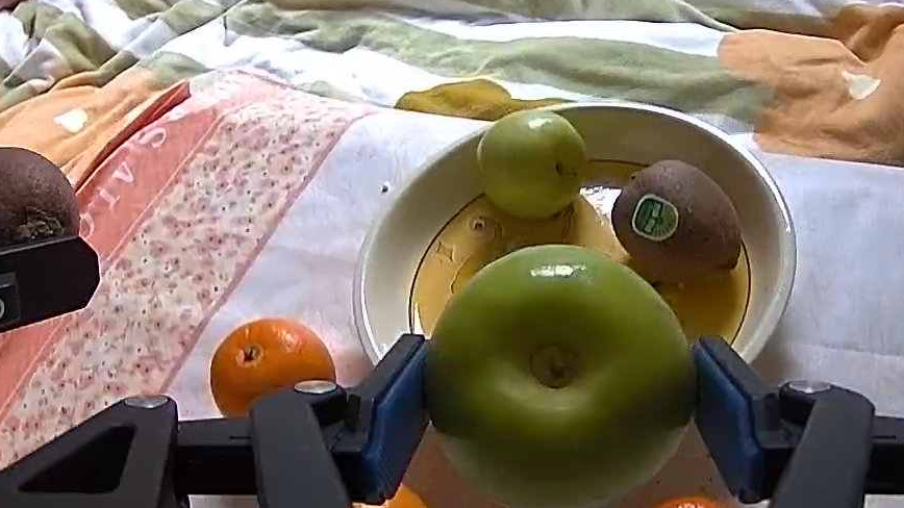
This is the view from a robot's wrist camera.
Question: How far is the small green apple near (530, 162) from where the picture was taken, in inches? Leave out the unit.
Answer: 14.6

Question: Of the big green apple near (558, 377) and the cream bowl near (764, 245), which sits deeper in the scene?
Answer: cream bowl

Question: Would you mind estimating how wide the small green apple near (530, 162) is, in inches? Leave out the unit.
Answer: 2.2

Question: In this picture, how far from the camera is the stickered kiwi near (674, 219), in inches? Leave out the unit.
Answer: 13.1

